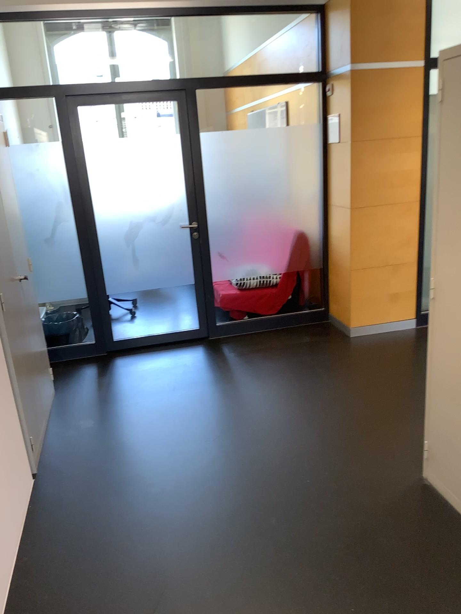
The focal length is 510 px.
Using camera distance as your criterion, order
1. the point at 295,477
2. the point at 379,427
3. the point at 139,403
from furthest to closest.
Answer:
the point at 139,403
the point at 379,427
the point at 295,477

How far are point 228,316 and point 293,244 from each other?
0.87 metres

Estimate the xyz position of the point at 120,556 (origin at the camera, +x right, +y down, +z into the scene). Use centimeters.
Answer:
(-45, 106, 212)

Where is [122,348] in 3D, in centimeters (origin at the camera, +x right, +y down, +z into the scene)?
(-91, 41, 435)

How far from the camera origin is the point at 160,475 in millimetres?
2645

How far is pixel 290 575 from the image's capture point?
77.3 inches

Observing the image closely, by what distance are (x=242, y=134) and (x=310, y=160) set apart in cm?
63

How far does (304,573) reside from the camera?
6.46 ft

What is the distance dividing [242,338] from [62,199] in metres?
1.87

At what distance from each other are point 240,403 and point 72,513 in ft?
4.22

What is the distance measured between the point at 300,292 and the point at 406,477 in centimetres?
245

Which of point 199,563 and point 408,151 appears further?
point 408,151

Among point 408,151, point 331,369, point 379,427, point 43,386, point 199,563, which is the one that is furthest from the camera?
point 408,151

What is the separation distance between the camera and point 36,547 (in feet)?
7.21

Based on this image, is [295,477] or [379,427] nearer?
[295,477]

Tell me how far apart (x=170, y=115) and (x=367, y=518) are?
126 inches

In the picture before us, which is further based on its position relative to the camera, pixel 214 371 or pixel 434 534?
pixel 214 371

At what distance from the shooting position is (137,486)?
2.56 meters

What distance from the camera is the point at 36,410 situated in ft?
9.77

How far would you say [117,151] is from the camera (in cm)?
402

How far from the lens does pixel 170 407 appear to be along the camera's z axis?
334 cm

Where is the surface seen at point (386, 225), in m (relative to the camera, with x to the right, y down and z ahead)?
(1.27, -0.61, 4.14)

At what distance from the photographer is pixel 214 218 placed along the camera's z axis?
4.32 metres
